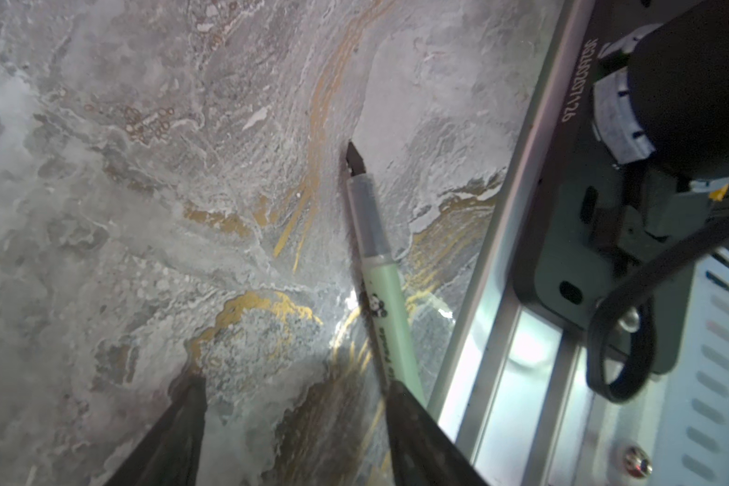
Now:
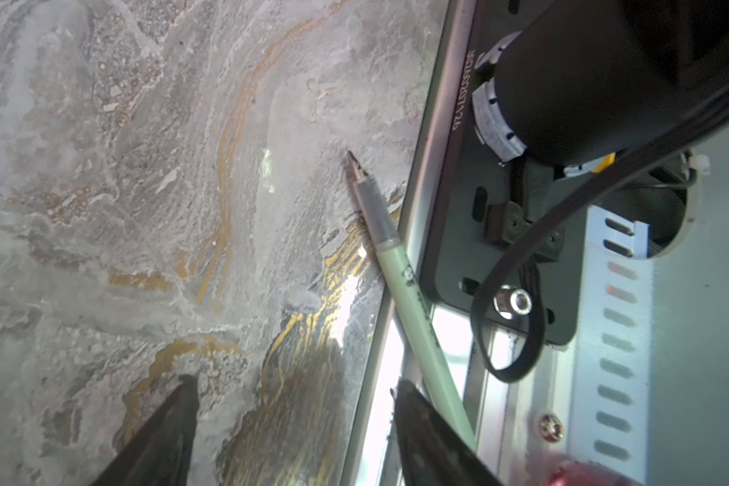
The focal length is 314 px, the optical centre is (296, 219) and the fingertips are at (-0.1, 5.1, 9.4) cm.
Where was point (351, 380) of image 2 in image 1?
[427, 370]
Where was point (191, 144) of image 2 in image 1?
[286, 84]
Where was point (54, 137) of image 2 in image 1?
[142, 48]
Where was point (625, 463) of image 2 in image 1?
out of view
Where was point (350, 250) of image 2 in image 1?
[441, 230]
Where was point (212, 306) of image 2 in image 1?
[289, 262]
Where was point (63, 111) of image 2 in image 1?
[154, 22]
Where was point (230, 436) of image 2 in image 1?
[293, 406]
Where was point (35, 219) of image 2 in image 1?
[112, 133]
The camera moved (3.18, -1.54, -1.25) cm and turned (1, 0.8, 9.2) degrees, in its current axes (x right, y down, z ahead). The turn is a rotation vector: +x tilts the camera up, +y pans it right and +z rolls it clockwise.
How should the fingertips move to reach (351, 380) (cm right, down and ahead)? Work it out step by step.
In image 1: (427, 370)
Lens distortion: small
Corrected for the turn = (427, 370) rotated by (-1, -0.8, -9.2) degrees = (446, 353)
Shift in x = 446 - 351 = 95 px
Pixels from centre = 446 - 296 = 150 px
Depth = (focal length * move right - pixels from centre * move ahead) / shift = (314 * 3.18 - 150 * (-1.25)) / 95 = (998.52 - (-187.5)) / 95 = 1186.02 / 95 = 12.5 cm
Right of the camera: about 2.2 cm
Down from the camera: about 6.0 cm
From the fingertips = (right, down, depth) - fingertips = (2.2, 6.0, 12.5) - (-0.1, 5.1, 9.4) = (2.3, 0.9, 3.1) cm
Between the fingers? no
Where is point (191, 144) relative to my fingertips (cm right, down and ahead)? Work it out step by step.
In image 1: (286, 84)
Lens distortion: small
Corrected for the turn = (286, 84) rotated by (-1, -0.8, -9.2) degrees = (261, 94)
Shift in x = 261 - 191 = 70 px
Pixels from centre = 261 - 296 = -35 px
Depth = (focal length * move right - pixels from centre * move ahead) / shift = (314 * 3.18 - (-35) * (-1.25)) / 70 = (998.52 - 43.75) / 70 = 954.77 / 70 = 13.6 cm
Right of the camera: about -4.5 cm
Down from the camera: about -3.0 cm
From the fingertips = (right, down, depth) - fingertips = (-4.5, -3.0, 13.6) - (-0.1, 5.1, 9.4) = (-4.4, -8.1, 4.2) cm
Between the fingers? no
